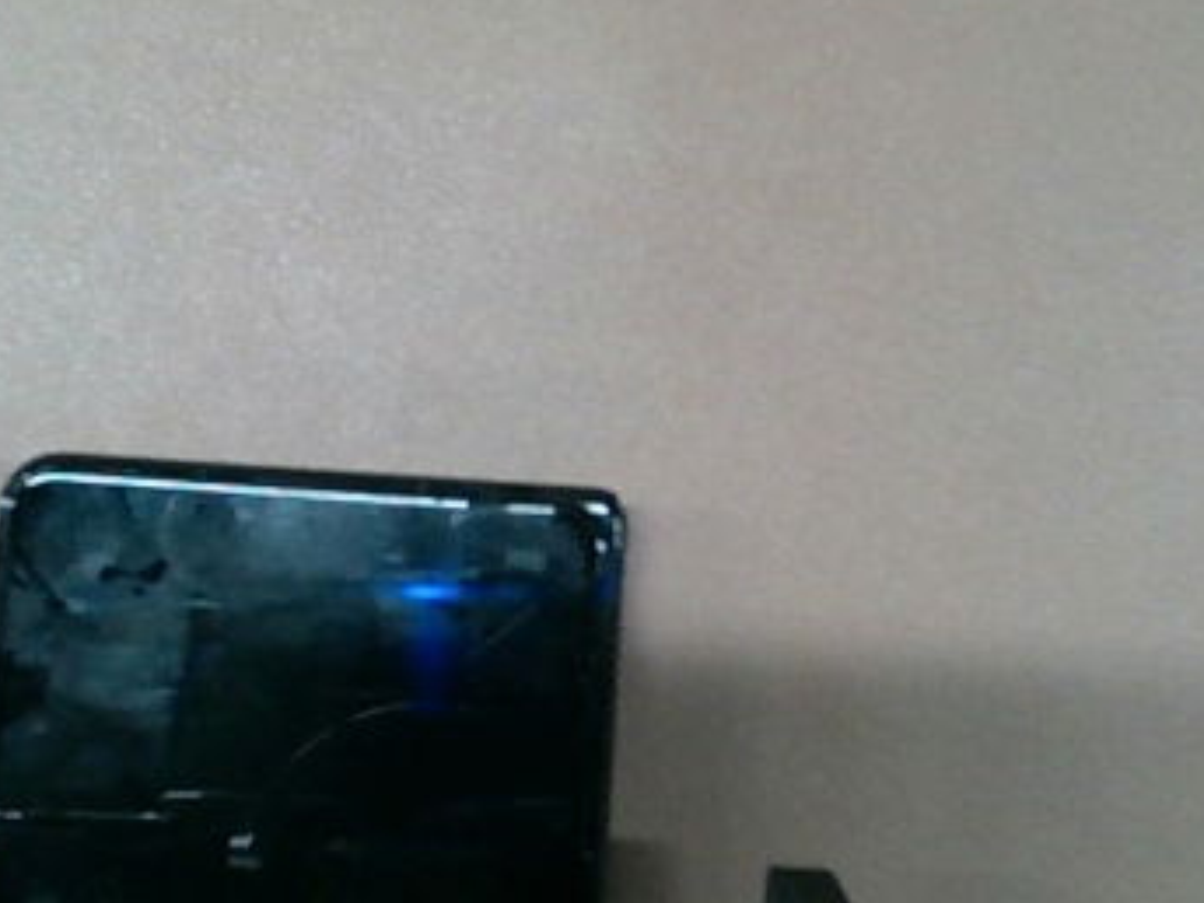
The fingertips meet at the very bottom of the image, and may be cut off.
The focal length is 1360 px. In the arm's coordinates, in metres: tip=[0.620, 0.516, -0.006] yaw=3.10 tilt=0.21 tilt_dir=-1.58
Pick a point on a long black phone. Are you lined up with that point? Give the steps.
Long black phone: at (281, 859)
Where the gripper would land: (378, 900)
Error right in the image ≈ -0.009 m
Error up in the image ≈ 0.008 m
Image right, in the arm's axes = (cos(yaw), sin(yaw)) = (cos(3.10), sin(3.10)) = (-0.999, 0.042)
Image up, in the arm's axes = (-sin(yaw), cos(yaw)) = (-0.042, -0.999)
Move = error right * image right + error up * image up = -0.009 * (-0.999, 0.042) + 0.008 * (-0.042, -0.999) = (0.009, -0.008) m
Goal = tip + move = (0.620, 0.516) + (0.009, -0.008) = (0.629, 0.508) m
Length of the move = sqrt(0.009^2 + (-0.008)^2) = 0.012 m
Lined up (within 0.02 m)? 0.012 < 0.02, so yes
